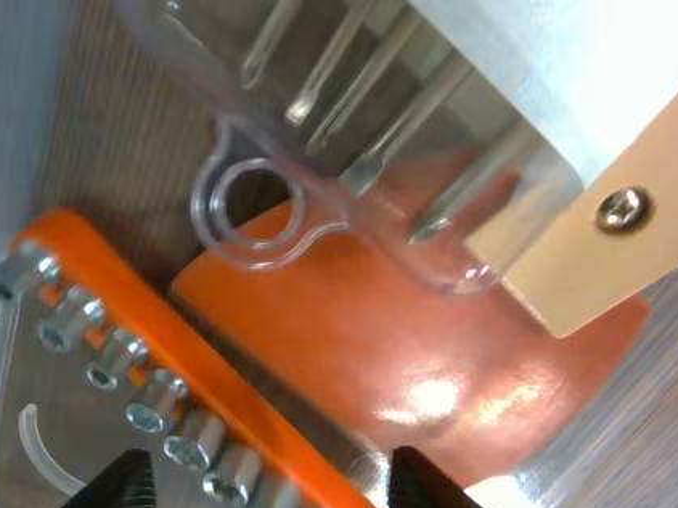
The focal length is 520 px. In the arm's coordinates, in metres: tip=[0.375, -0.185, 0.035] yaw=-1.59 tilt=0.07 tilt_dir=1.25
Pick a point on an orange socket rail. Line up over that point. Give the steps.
Orange socket rail: pixel (60, 232)
Going straight down, the gripper lands at: (283, 363)
Error right in the image ≈ -0.048 m
Error up in the image ≈ 0.035 m
Image right, in the arm's axes = (cos(yaw), sin(yaw)) = (cos(-1.59), sin(-1.59)) = (-0.019, -1.000)
Image up, in the arm's axes = (-sin(yaw), cos(yaw)) = (1.000, -0.019)
Move = error right · image right + error up · image up = -0.048 · (-0.019, -1.000) + 0.035 · (1.000, -0.019) = (0.036, 0.047) m
Target = tip + move = (0.375, -0.185) + (0.036, 0.047) = (0.411, -0.138) m
Distance to move = √(0.036² + 0.047²) = 0.059 m
Lined up before moving (within 0.02 m)? 0.059 ≥ 0.02, so no
